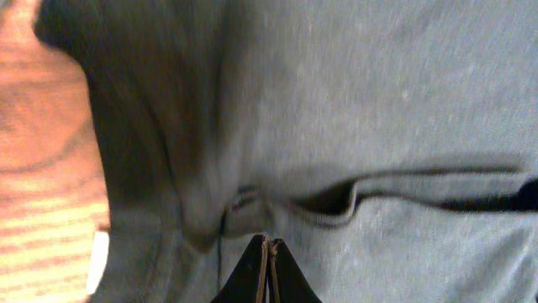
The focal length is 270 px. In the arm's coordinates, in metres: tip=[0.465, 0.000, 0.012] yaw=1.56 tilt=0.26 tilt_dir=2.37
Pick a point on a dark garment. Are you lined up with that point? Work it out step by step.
Dark garment: at (320, 123)
Going straight down, the gripper lands at: (260, 224)
Gap right in the picture ≈ 0.023 m
Gap up in the picture ≈ 0.041 m
Picture right, in the arm's axes = (cos(yaw), sin(yaw)) = (cos(1.56), sin(1.56)) = (0.011, 1.000)
Picture up, in the arm's axes = (-sin(yaw), cos(yaw)) = (-1.000, 0.011)
Move = gap right × picture right + gap up × picture up = 0.023 × (0.011, 1.000) + 0.041 × (-1.000, 0.011) = (-0.041, 0.023) m
Goal = tip + move = (0.465, 0.000) + (-0.041, 0.023) = (0.424, 0.023) m
Length of the move = √((-0.041)² + 0.023²) = 0.047 m
Lined up (within 0.02 m)? 0.047 ≥ 0.02, so no
